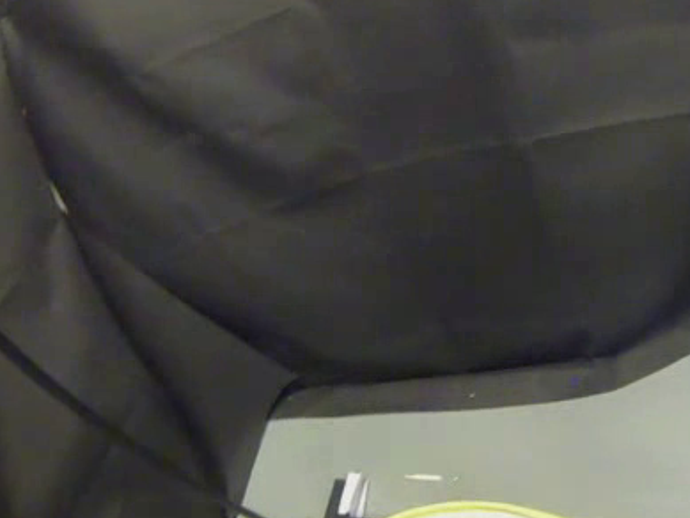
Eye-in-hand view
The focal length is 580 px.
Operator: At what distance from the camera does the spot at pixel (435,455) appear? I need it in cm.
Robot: Around 100.1 cm.
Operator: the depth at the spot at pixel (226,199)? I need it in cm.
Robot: Roughly 99.8 cm from the viewpoint.
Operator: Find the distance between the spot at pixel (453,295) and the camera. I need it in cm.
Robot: About 97.9 cm.
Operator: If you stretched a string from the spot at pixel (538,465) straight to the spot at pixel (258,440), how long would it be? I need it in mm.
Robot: approx 679 mm
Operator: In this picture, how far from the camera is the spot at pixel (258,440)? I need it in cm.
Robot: 128.1 cm.
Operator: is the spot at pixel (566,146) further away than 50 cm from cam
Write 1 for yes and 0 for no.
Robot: 1
